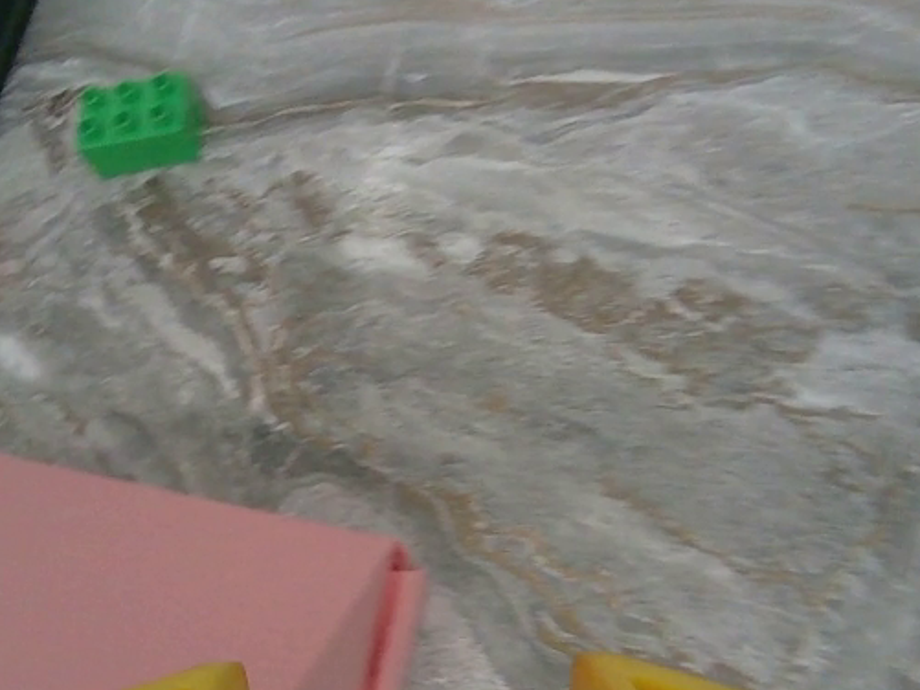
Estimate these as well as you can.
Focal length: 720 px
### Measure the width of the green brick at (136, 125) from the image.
35 millimeters

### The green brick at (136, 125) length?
54 millimeters

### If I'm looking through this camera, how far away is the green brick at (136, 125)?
299 millimeters

